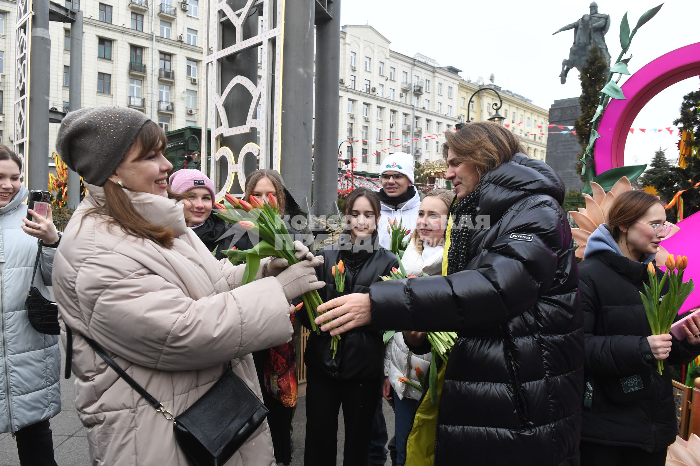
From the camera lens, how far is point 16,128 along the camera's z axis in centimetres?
821

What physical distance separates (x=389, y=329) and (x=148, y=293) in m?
0.72

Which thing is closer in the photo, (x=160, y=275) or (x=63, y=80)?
(x=160, y=275)

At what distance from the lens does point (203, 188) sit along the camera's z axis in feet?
10.4

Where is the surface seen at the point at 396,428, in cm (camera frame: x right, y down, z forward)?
(29, 121, 295)

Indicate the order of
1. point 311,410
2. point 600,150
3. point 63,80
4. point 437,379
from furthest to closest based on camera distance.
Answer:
point 63,80
point 600,150
point 311,410
point 437,379

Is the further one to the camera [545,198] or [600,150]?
[600,150]

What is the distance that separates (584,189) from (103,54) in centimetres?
3909

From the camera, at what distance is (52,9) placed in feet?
30.8

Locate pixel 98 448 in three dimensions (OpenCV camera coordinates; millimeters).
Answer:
(-753, 646, 1420)

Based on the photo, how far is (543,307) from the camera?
1.55 m

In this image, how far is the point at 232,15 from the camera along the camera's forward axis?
184 inches

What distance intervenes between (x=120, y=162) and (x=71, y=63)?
1127cm

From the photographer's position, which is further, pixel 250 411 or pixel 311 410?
pixel 311 410

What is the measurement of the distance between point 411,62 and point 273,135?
173 feet

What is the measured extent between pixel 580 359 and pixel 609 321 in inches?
25.4

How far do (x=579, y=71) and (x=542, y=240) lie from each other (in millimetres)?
16913

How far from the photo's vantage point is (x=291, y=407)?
3.04 m

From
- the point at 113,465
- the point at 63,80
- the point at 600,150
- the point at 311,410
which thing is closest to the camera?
the point at 113,465

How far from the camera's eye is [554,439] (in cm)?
153

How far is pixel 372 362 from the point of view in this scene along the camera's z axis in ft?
8.66

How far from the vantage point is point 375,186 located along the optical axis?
14.8 metres

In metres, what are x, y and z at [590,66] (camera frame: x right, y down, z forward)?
(5.80, -4.03, 11.47)
